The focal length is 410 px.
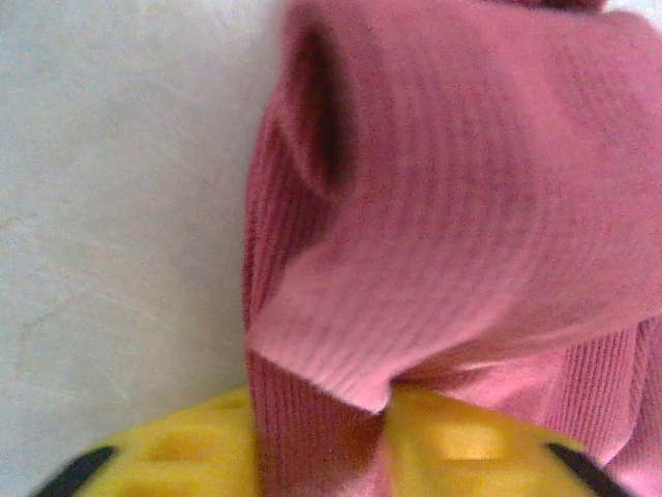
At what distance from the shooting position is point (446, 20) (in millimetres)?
63

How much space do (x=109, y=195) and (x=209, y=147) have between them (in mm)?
18

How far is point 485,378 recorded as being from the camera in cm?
10.1

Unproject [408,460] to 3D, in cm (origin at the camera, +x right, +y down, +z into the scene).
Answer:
(1.4, 3.4, 6.6)

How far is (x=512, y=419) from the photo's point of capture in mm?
70

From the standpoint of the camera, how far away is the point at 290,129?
2.63 inches

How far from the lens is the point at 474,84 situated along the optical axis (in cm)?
6.1

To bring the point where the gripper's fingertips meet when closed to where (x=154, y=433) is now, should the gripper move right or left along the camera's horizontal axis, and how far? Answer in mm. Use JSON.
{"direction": "left", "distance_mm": 29}

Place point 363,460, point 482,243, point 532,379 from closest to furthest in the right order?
1. point 482,243
2. point 363,460
3. point 532,379

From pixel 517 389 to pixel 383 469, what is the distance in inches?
1.77

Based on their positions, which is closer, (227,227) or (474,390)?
(227,227)

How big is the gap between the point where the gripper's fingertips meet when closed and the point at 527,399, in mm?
58

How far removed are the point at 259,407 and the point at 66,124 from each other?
5.7cm

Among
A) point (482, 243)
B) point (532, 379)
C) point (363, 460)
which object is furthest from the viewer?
point (532, 379)

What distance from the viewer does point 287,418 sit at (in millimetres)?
79

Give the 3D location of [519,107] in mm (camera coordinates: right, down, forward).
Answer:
(30, -22, 62)

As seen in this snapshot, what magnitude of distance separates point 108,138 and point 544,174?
0.068 meters

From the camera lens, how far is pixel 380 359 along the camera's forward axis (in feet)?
0.237

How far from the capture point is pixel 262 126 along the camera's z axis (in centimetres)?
7.1

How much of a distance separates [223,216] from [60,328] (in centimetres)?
3.5

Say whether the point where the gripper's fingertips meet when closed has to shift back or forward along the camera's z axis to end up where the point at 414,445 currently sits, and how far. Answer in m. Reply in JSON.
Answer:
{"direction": "back", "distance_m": 0.029}

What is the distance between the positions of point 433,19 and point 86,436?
3.91 inches

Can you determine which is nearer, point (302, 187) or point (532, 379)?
point (302, 187)

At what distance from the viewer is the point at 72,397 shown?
3.01 inches

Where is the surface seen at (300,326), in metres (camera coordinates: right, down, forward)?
(-0.004, 0.013, 0.069)

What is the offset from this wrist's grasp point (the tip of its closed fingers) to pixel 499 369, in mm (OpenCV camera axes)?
(43, -5, 9)
